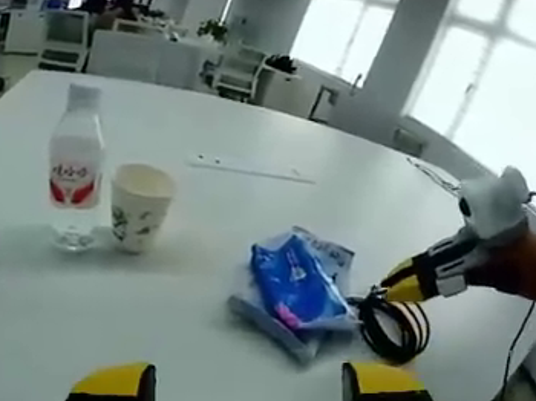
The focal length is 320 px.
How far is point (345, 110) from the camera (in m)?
3.31
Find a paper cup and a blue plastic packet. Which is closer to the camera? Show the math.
Paper cup: at (129, 213), depth ≈ 31.2 cm
Blue plastic packet: at (299, 293), depth ≈ 34.9 cm
Depths: 31.2 < 34.9
Answer: paper cup
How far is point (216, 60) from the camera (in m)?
3.14
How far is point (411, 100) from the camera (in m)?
2.63
